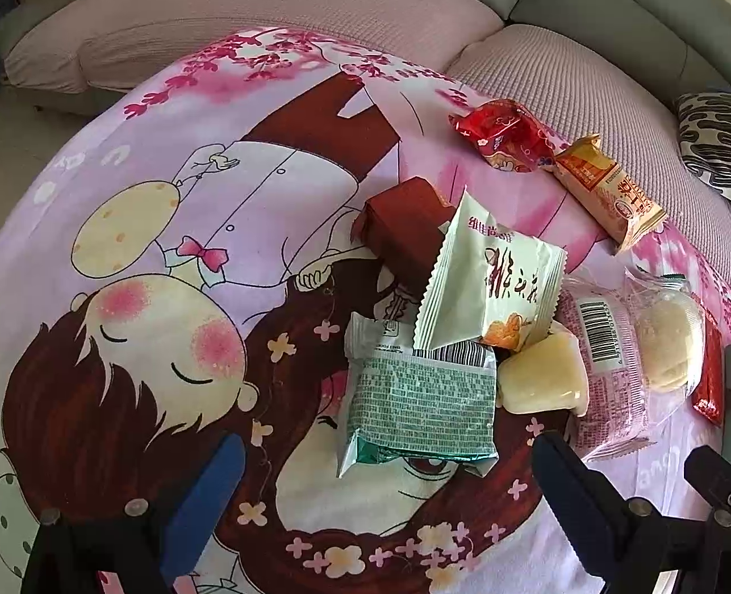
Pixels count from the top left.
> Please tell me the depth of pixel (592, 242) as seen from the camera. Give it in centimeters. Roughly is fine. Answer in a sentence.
The range from the camera to pixel (592, 242) is 22 cm.
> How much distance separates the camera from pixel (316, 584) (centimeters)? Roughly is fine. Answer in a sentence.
From the viewpoint of this photo, pixel (316, 584) is 11 cm away.
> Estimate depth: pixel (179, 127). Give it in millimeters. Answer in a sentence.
From the viewpoint of this photo, pixel (179, 127) is 189 mm away.
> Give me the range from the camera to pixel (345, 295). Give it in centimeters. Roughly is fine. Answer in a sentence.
The z-distance from the camera to pixel (345, 295) is 16 cm.
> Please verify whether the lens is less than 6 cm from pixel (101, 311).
No
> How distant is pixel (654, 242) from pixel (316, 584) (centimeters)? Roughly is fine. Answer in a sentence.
The vector from pixel (316, 584) to pixel (654, 242) has a length of 36 cm.
